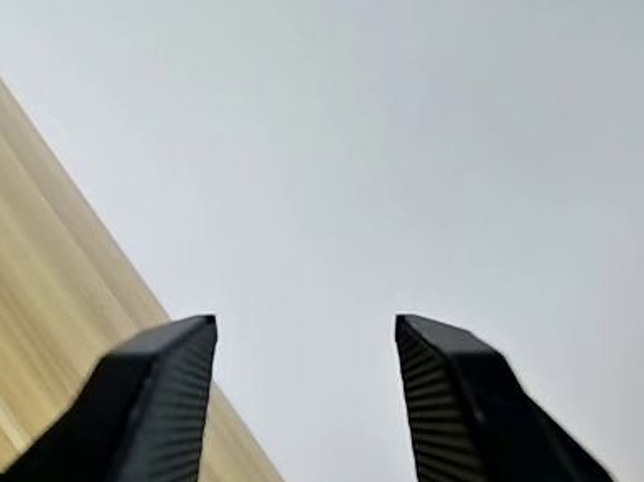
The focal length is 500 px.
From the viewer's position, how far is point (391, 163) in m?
0.629

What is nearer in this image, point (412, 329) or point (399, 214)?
point (412, 329)

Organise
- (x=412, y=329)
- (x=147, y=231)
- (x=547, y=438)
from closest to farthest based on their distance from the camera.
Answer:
(x=547, y=438) < (x=412, y=329) < (x=147, y=231)

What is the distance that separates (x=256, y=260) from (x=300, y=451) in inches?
9.66

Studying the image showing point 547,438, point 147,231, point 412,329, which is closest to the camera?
point 547,438

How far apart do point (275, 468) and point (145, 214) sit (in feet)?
1.182

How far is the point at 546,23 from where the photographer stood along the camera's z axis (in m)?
0.643

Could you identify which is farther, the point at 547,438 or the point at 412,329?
the point at 412,329

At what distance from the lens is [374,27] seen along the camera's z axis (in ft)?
2.085

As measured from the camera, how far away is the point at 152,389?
62mm

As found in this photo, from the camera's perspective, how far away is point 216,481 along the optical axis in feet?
1.604

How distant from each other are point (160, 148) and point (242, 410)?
13.49 inches

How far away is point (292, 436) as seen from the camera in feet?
1.983

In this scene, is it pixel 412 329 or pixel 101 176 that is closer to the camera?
pixel 412 329

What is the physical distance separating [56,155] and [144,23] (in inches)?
7.64

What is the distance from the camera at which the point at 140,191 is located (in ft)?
1.993

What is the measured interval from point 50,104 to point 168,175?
0.174 metres

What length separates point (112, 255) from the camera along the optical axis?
0.588 m

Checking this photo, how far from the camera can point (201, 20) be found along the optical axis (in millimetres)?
622

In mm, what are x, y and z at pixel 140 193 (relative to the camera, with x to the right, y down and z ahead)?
(-225, -60, 607)

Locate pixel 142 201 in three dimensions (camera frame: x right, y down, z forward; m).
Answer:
(-0.223, -0.050, 0.607)

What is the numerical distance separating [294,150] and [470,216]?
226 millimetres

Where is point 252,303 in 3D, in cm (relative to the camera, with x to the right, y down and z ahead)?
(-8.5, 7.7, 60.8)
